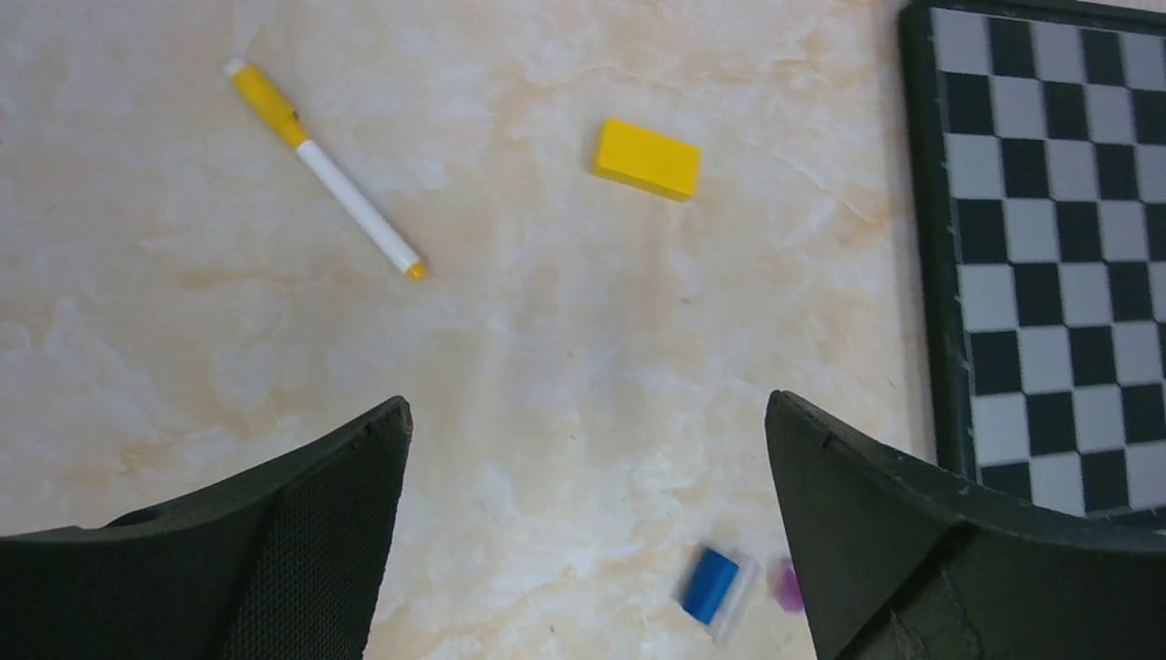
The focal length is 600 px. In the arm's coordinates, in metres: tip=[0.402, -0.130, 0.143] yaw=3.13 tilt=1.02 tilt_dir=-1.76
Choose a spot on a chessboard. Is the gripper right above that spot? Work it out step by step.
Chessboard: pixel (1034, 76)
Where the gripper would land: (515, 406)
Gap right in the image ≈ 0.293 m
Gap up in the image ≈ 0.191 m
Image right, in the arm's axes = (cos(yaw), sin(yaw)) = (cos(3.13), sin(3.13)) = (-1.000, 0.012)
Image up, in the arm's axes = (-sin(yaw), cos(yaw)) = (-0.012, -1.000)
Move = gap right × image right + gap up × image up = 0.293 × (-1.000, 0.012) + 0.191 × (-0.012, -1.000) = (-0.295, -0.187) m
New position = tip + move = (0.402, -0.130) + (-0.295, -0.187) = (0.107, -0.317) m
Length of the move = √((-0.295)² + (-0.187)²) = 0.349 m
Lined up (within 0.02 m)? 0.349 ≥ 0.02, so no
